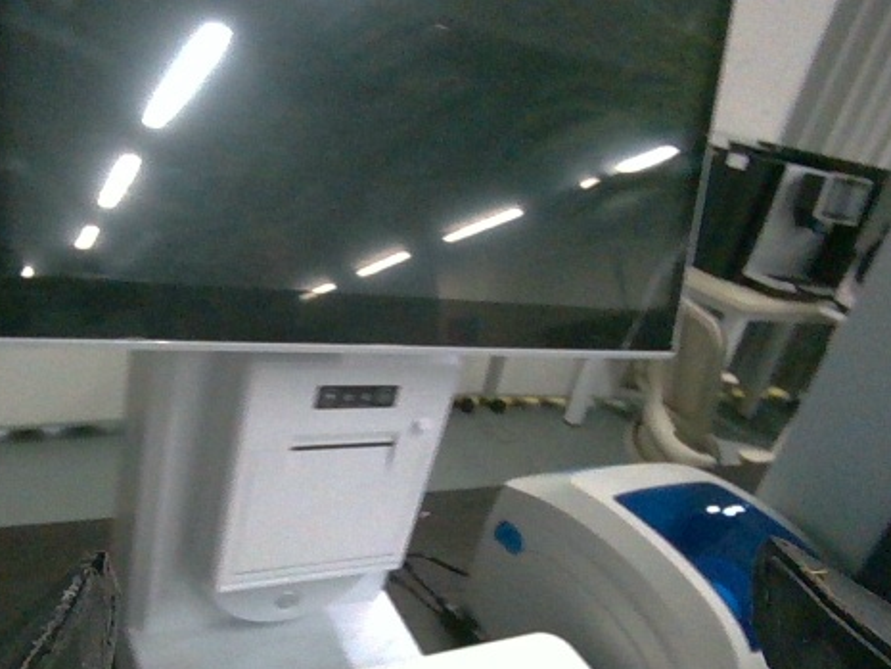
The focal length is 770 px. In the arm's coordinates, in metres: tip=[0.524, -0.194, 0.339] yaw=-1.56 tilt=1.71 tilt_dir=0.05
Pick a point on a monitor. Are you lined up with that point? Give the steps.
Monitor: pixel (343, 129)
Where the gripper would land if lowered vertically: below the picture
Gap right in the picture ≈ -0.026 m
Gap up in the picture ≈ 0.270 m
Picture right, in the arm's axes = (cos(yaw), sin(yaw)) = (cos(-1.56), sin(-1.56)) = (0.011, -1.000)
Picture up, in the arm's axes = (-sin(yaw), cos(yaw)) = (1.000, 0.011)
Move = gap right · picture right + gap up · picture up = -0.026 · (0.011, -1.000) + 0.270 · (1.000, 0.011) = (0.270, 0.029) m
New position = tip + move = (0.524, -0.194) + (0.270, 0.029) = (0.794, -0.165) m
Distance to move = √(0.270² + 0.029²) = 0.272 m
Lined up (within 0.02 m)? 0.272 ≥ 0.02, so no
